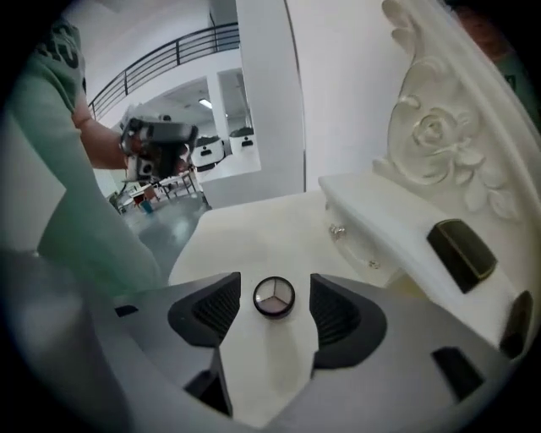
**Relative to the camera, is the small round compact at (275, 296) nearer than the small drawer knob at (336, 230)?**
yes

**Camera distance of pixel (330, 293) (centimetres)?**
Approximately 6.4 cm.

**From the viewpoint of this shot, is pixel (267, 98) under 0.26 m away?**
no

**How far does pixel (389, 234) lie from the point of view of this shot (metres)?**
Roughly 0.093 m from the viewpoint.

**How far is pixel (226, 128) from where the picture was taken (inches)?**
Close to 84.1 in.

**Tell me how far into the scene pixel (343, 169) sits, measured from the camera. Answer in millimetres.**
I'd estimate 350 mm.

